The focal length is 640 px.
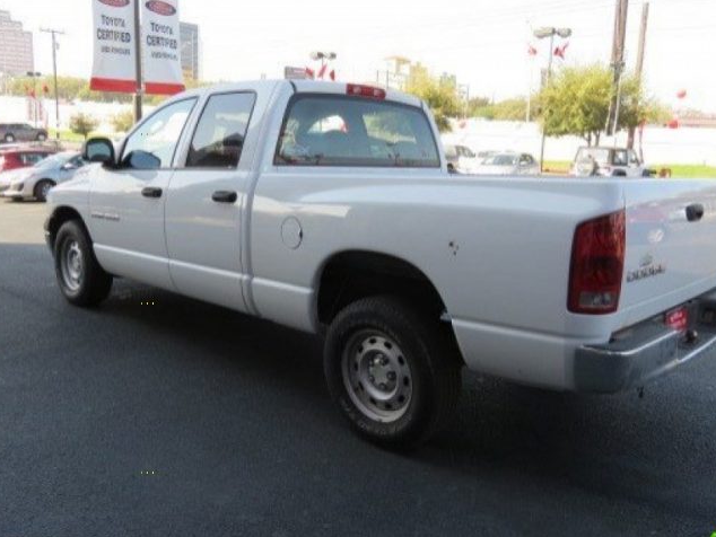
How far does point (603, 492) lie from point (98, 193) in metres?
4.51

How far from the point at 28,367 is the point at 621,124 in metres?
37.2

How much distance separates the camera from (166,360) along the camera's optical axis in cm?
494

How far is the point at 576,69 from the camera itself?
36719mm

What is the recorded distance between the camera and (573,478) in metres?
3.30

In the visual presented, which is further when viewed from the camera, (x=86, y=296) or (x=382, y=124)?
(x=86, y=296)

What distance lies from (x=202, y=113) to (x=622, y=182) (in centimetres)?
313

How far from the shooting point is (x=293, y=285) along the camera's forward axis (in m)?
3.85

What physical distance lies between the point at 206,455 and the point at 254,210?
1.47m

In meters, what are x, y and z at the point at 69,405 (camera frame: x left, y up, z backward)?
(1.80, -0.86, -4.08)

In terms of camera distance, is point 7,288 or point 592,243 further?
point 7,288

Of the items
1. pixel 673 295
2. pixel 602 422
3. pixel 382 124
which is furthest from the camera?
pixel 382 124

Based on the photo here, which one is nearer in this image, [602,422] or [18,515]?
[18,515]

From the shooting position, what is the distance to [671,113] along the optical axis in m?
64.0

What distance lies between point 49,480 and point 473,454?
85.2 inches

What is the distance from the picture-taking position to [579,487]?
320 cm

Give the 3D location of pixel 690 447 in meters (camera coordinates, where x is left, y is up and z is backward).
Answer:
(-1.88, -1.01, -3.65)

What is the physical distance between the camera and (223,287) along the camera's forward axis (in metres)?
4.36

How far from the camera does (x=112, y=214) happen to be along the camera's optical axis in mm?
5388

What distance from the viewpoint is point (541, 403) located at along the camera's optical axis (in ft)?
14.0

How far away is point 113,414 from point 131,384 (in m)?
0.50

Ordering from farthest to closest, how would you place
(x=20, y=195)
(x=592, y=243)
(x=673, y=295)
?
1. (x=20, y=195)
2. (x=673, y=295)
3. (x=592, y=243)

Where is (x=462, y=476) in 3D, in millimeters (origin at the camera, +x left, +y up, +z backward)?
(-529, -1053, -3286)
